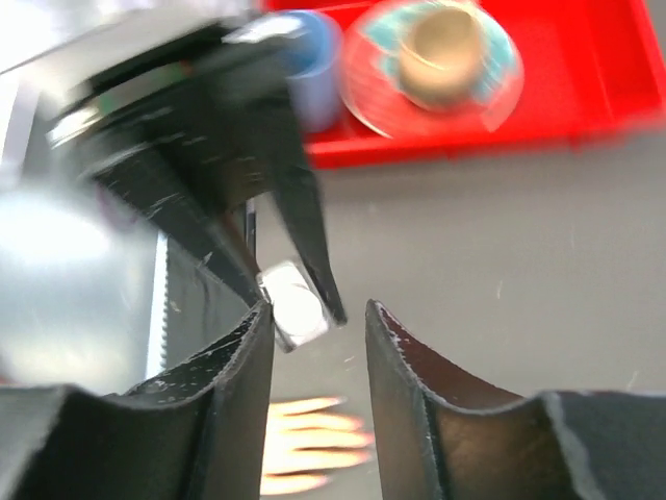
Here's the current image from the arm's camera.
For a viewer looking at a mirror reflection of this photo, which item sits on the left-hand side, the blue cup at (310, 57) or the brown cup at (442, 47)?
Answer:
the brown cup
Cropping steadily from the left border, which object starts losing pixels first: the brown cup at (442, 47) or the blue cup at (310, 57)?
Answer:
the blue cup
